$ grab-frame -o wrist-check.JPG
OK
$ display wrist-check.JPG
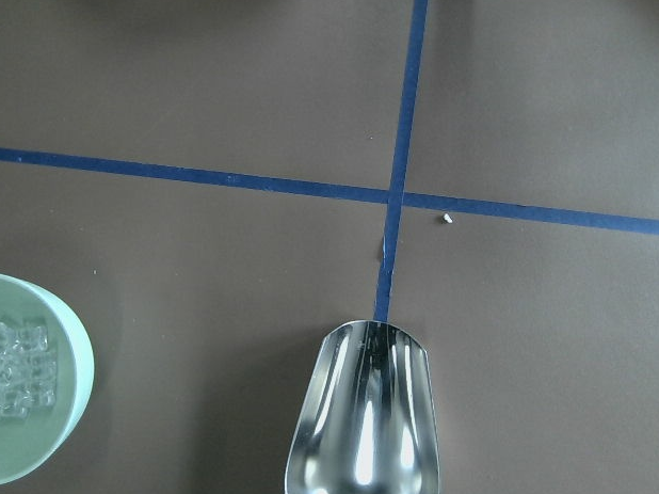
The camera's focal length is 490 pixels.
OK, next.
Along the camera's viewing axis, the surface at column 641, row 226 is 33.8 centimeters out.
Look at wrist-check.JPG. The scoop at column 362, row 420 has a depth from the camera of 32.3 centimeters.
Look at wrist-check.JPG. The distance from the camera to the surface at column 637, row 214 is 33.9 centimeters.
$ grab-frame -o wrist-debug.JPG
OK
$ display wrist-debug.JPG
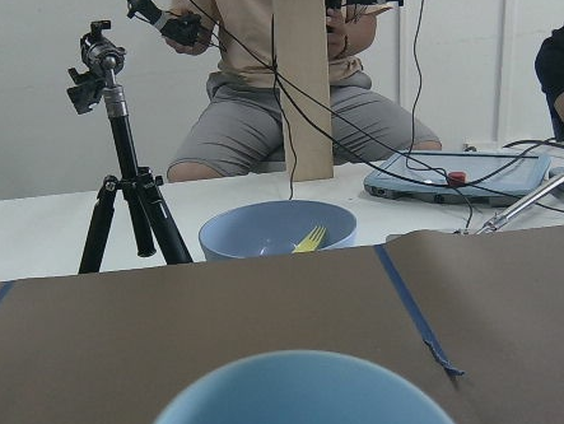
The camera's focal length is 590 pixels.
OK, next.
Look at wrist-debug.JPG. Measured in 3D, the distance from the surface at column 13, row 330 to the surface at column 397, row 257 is 37.7 centimeters.
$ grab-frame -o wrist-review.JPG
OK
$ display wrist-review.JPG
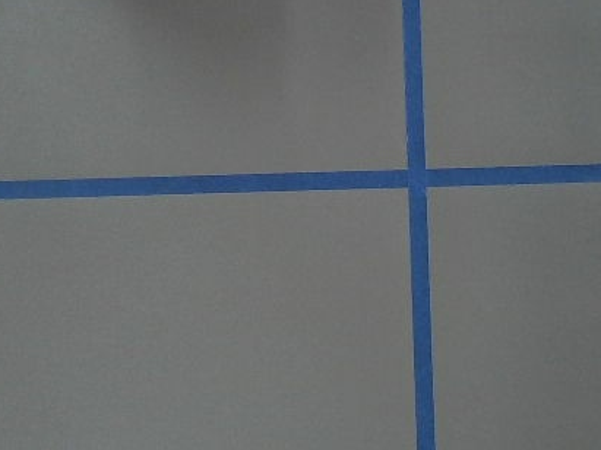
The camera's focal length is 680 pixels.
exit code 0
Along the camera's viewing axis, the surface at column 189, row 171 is 37.8 centimeters out.
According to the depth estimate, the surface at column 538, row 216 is 36.4 centimeters from the camera.
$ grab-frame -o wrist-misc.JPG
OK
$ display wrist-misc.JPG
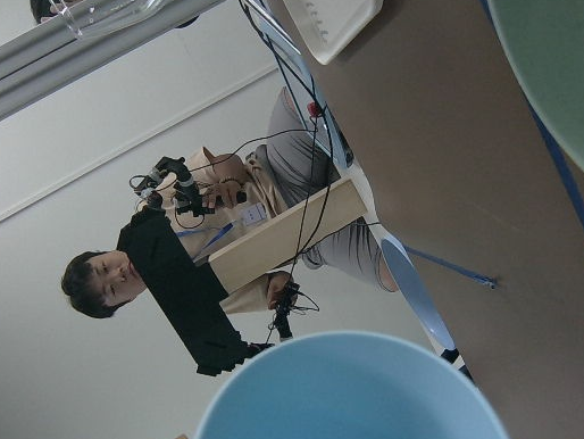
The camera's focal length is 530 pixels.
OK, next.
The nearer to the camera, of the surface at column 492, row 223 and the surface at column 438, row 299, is the surface at column 492, row 223.
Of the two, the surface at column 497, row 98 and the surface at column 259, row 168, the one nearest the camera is the surface at column 497, row 98.
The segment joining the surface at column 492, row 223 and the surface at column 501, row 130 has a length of 9.9 centimeters.
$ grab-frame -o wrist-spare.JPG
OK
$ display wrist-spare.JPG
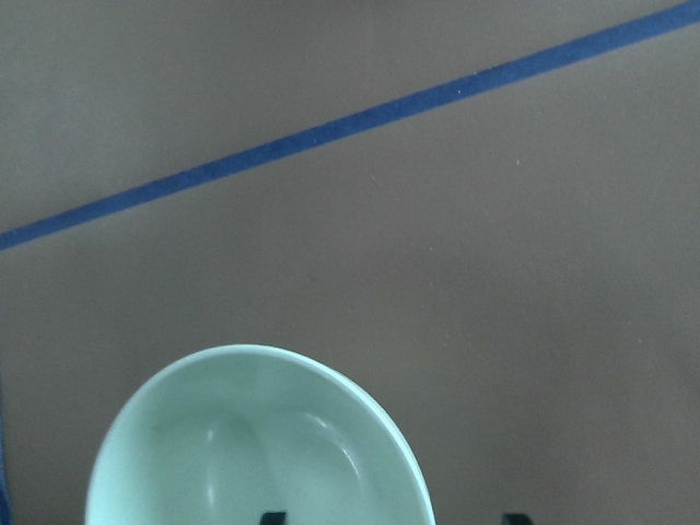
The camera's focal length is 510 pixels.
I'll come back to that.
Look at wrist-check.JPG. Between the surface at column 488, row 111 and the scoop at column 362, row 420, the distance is 23.1 centimeters.
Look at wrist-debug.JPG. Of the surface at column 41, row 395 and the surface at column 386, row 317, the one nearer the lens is the surface at column 41, row 395.
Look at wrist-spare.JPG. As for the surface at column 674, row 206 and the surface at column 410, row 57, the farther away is the surface at column 410, row 57.
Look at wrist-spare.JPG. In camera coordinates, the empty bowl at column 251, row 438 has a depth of 22.1 centimeters.
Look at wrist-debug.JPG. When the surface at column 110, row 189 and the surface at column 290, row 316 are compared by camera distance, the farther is the surface at column 110, row 189.
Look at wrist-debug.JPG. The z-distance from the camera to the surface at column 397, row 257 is 60.4 centimeters.
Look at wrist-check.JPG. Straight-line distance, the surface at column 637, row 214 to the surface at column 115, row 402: 39.5 centimeters.
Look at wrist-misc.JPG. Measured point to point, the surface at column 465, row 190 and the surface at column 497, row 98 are 11.8 centimeters apart.
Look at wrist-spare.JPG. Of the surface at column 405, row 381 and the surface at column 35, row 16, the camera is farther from the surface at column 35, row 16.
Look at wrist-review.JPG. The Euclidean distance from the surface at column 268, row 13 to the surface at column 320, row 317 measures 17.0 centimeters.
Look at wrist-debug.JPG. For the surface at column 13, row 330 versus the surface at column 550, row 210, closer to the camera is the surface at column 13, row 330.
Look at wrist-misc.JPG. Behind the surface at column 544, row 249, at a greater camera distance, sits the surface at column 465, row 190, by 7.2 centimeters.
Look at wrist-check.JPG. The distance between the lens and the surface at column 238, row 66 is 36.6 centimeters.
